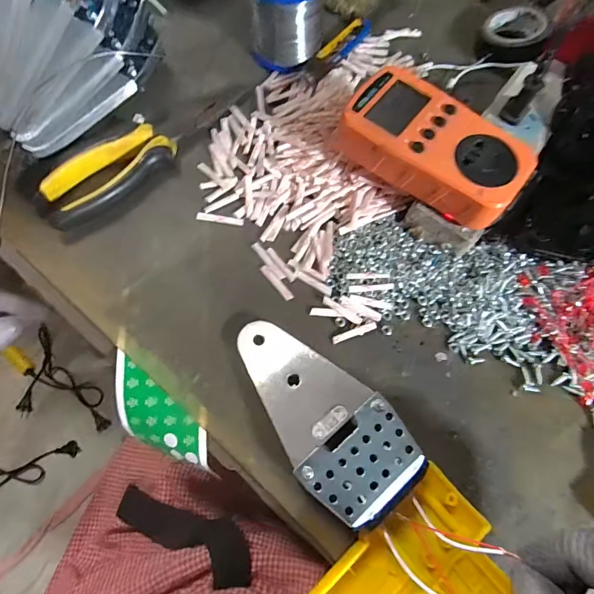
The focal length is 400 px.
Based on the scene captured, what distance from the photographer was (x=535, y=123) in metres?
0.31

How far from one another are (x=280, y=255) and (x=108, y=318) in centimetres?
13.1

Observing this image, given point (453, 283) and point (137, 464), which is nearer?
point (453, 283)

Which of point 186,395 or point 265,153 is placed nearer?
point 186,395

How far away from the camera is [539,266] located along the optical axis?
0.29 meters

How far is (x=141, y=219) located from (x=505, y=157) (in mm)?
262

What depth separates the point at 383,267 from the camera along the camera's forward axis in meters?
0.30

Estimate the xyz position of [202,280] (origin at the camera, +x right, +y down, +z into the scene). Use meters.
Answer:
(-0.070, -0.012, 0.298)

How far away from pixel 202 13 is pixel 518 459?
47.4cm

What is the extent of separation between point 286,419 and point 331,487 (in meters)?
0.05

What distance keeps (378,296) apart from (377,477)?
0.12 m

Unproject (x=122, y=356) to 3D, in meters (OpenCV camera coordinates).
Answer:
(-0.121, 0.041, 0.277)

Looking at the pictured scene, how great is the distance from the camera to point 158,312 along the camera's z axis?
288 millimetres

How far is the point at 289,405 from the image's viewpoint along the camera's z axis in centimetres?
25.6

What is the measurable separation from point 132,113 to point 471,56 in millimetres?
315

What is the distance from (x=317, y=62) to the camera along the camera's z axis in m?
0.35

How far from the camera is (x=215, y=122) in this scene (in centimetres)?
33.4

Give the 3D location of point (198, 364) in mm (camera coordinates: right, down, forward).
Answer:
(-68, 47, 276)

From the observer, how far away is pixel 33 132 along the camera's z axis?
0.972 ft

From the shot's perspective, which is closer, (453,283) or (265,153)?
(453,283)

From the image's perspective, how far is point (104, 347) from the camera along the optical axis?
0.28 m
